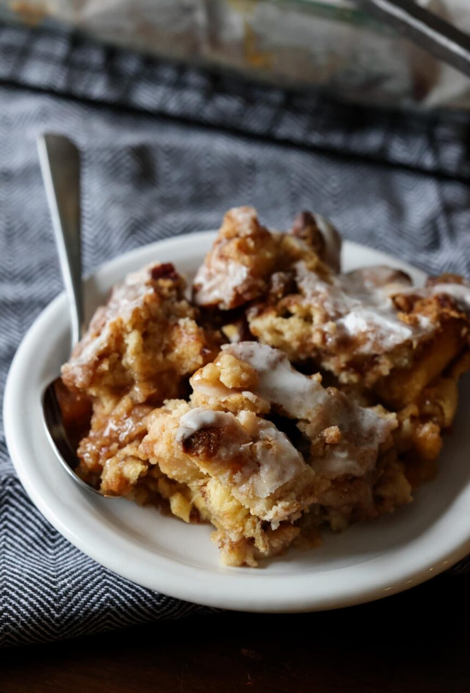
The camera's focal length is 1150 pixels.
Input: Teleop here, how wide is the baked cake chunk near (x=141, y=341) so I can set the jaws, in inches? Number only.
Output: 1.8
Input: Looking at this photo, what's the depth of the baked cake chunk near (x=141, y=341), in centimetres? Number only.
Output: 38.7
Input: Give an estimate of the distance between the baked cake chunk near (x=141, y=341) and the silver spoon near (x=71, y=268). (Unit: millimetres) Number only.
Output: 71
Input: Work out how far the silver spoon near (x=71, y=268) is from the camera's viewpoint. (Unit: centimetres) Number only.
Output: 44.4
